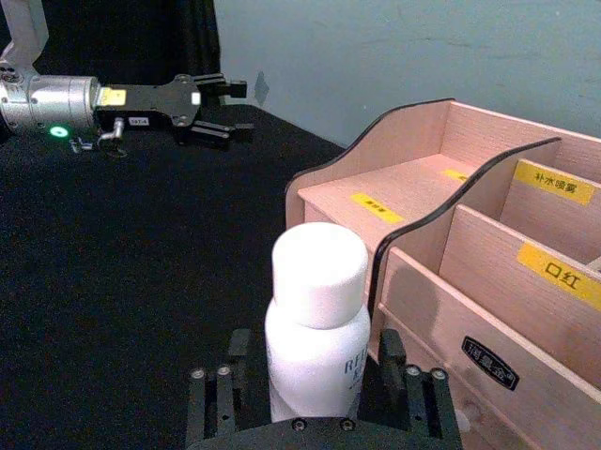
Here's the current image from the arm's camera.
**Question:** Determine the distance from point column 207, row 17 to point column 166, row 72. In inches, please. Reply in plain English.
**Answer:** It comes to 6.5 in.

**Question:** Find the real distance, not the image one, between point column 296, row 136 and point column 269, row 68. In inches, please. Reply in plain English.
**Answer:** Estimated: 7.5 in.

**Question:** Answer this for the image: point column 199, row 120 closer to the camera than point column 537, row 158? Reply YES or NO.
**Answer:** NO

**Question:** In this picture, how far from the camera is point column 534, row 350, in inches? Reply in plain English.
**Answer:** Roughly 6.4 in from the viewpoint.

